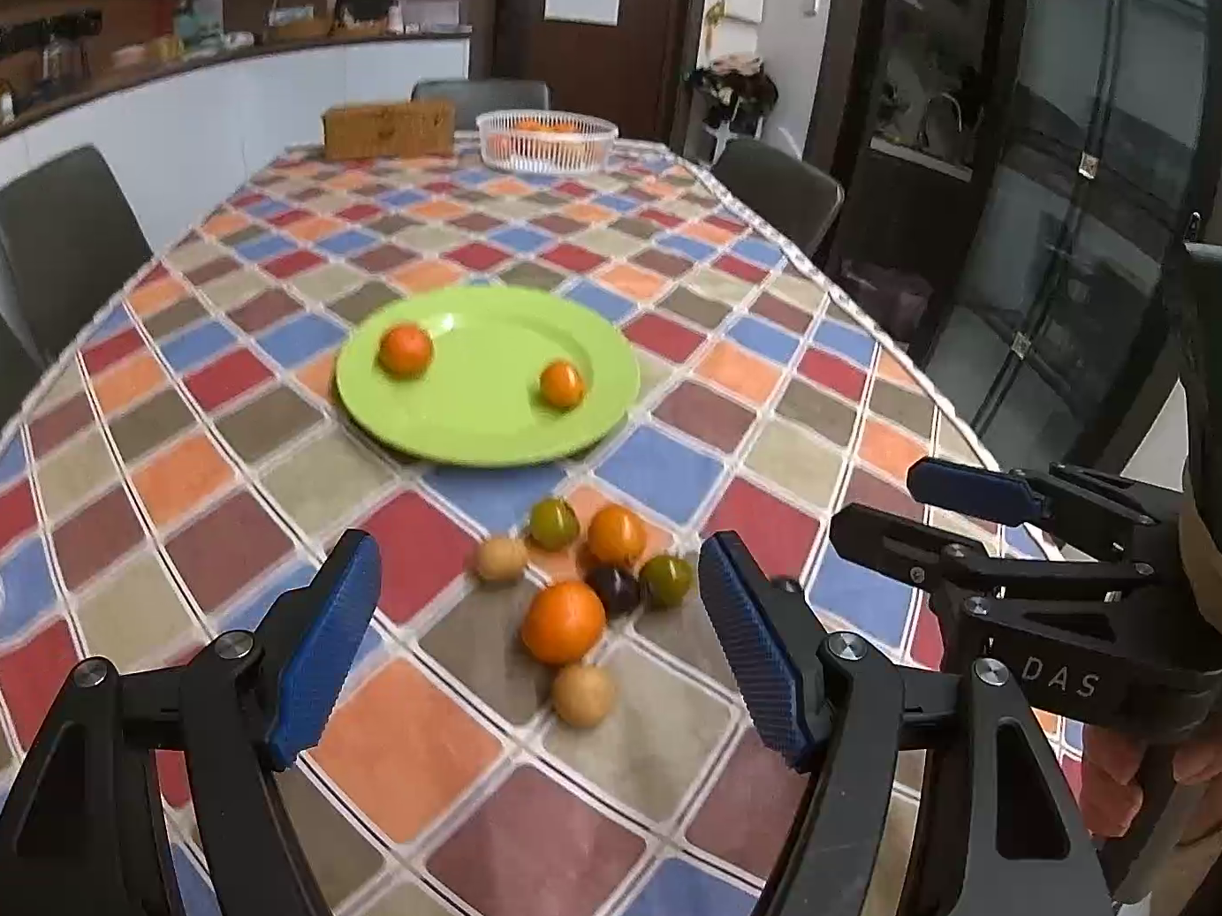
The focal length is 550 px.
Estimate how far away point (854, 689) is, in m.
0.062
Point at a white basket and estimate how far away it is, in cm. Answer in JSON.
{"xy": [582, 149], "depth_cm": 88.4}
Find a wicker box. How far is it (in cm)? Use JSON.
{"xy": [415, 125], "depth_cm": 91.0}
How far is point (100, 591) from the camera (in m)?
0.224
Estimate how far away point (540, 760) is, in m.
0.197
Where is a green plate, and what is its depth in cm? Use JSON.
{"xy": [474, 408], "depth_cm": 37.4}
